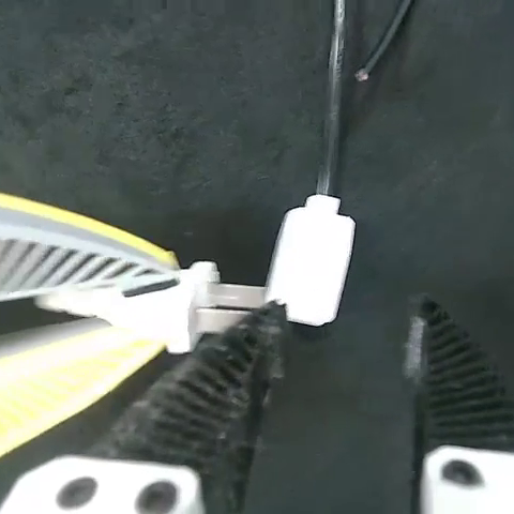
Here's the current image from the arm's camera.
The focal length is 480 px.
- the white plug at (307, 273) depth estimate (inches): 9
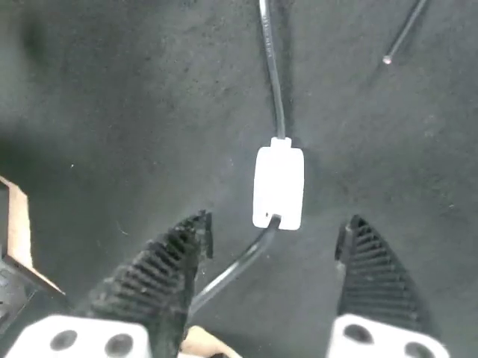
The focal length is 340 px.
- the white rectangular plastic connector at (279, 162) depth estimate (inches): 8
